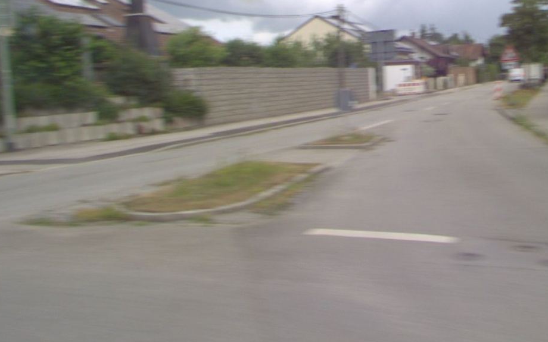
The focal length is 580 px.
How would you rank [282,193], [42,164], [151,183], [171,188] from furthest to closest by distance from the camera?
[42,164]
[151,183]
[171,188]
[282,193]

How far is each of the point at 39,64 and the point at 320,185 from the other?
11.7 m

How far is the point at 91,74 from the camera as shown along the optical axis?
19.7m

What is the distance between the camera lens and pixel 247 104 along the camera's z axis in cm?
2482

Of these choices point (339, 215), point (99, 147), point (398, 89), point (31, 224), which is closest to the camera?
point (339, 215)

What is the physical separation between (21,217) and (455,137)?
10589mm

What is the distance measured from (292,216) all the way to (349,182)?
7.38 ft

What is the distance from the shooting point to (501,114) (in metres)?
22.5

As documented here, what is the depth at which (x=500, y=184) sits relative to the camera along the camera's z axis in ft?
27.2

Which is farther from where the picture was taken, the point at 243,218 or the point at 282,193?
the point at 282,193

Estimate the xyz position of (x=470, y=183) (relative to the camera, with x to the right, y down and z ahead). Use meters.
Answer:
(2.97, 0.21, 8.54)

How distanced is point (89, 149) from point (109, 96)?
3316 millimetres

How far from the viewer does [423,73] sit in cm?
5796

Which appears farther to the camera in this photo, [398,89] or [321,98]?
[398,89]

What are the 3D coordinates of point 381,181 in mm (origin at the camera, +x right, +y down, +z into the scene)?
(1713, 165, 9245)

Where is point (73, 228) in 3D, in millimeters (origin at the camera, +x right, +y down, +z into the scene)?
(-2285, 618, 7600)

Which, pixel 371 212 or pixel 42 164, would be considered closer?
pixel 371 212

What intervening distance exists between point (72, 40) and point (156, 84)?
2819mm

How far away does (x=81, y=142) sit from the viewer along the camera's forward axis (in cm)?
1803

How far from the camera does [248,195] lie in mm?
8292

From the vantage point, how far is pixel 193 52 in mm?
22523

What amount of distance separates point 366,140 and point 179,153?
4.68 m

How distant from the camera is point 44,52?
709 inches
